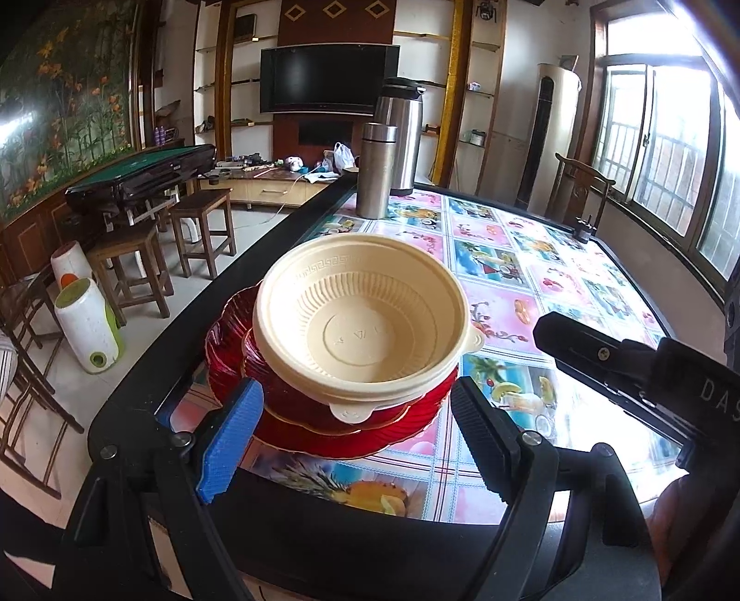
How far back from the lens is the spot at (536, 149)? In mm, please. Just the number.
1602
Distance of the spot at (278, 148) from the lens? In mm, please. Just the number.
2453
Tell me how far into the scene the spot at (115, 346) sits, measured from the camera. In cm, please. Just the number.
100.4
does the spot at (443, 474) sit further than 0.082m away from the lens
Yep.
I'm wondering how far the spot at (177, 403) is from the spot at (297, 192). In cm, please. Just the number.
235.4
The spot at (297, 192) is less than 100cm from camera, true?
Nope.
